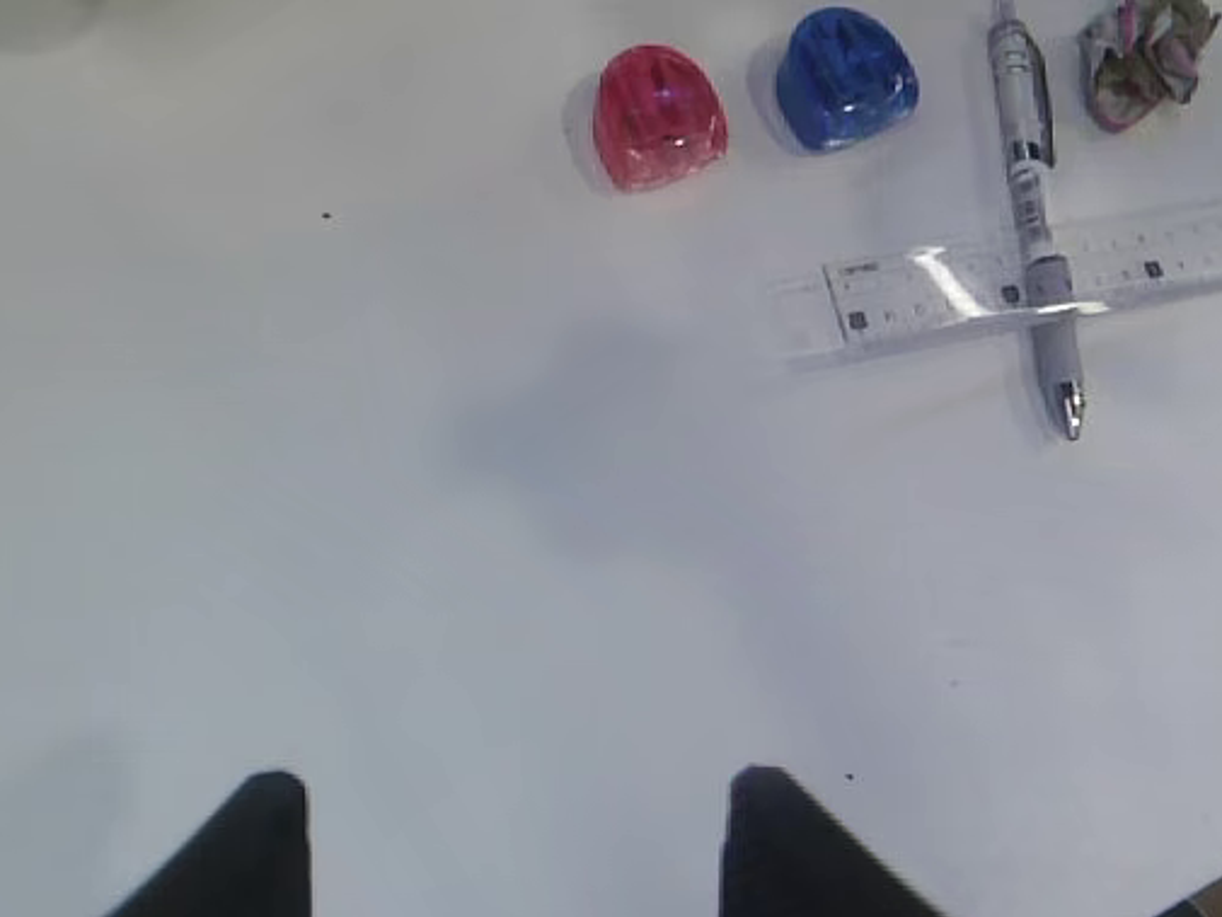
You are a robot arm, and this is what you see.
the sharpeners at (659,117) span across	0.039 meters.
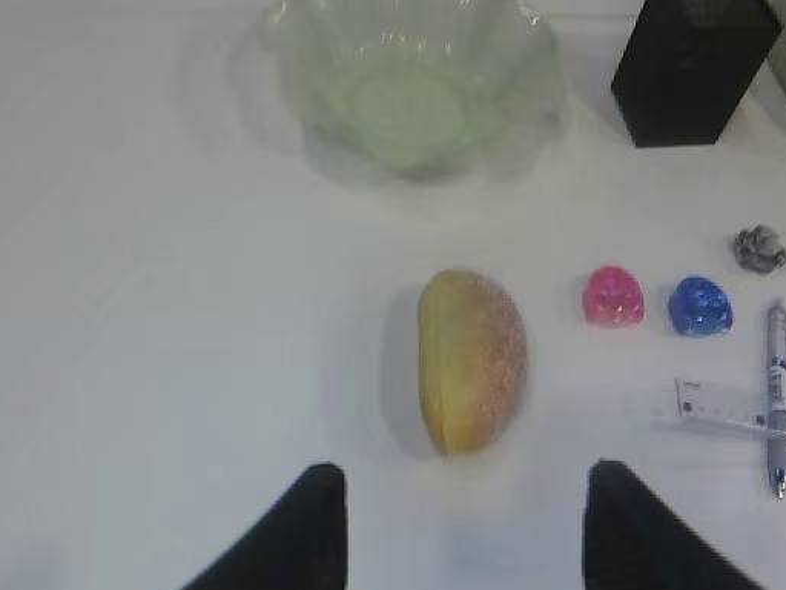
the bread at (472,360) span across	0.059 meters.
